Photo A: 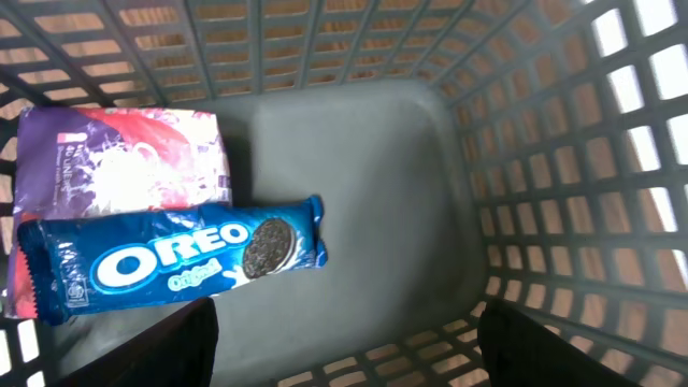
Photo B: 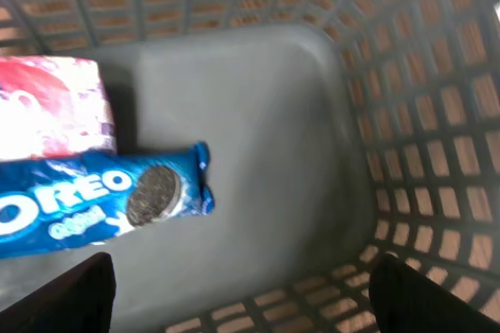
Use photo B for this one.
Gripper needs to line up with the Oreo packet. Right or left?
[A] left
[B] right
[A]
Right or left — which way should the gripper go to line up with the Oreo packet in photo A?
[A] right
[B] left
[B]
